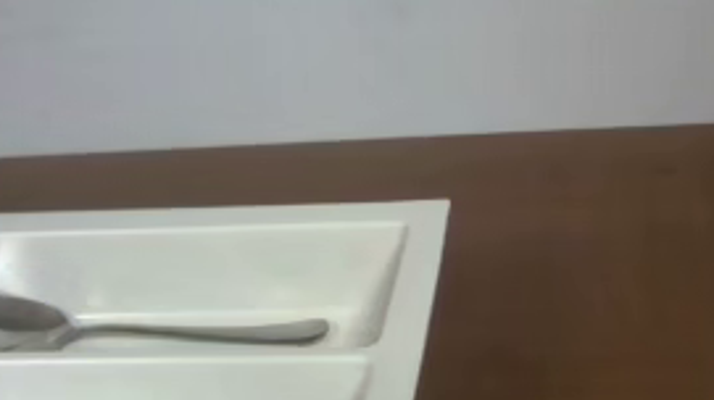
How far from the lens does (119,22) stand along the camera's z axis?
2.037ft

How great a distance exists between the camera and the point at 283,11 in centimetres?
59.8

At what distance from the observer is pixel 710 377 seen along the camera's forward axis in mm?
352

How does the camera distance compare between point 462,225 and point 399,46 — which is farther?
point 399,46

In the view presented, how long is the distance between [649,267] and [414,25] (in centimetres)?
24.3

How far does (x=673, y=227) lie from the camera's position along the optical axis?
0.47 meters

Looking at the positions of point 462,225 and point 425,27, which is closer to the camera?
point 462,225

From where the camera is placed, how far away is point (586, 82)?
1.911 ft

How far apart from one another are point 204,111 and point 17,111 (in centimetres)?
13.6

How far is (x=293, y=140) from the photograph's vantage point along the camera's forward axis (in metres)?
0.64

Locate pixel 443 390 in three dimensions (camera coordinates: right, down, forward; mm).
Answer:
(39, 84, 372)

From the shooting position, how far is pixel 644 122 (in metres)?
0.59

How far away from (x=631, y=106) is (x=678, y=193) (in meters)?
0.10

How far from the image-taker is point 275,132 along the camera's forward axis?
0.64 metres

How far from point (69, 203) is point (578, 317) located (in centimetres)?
34.9

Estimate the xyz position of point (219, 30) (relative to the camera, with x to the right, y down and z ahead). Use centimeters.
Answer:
(-9.0, -11.6, 61.2)

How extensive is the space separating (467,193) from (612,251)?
11.3 centimetres

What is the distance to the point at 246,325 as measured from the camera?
43.8 cm

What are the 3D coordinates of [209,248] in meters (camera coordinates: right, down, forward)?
(-0.070, 0.024, 0.436)

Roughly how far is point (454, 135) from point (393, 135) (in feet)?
0.14
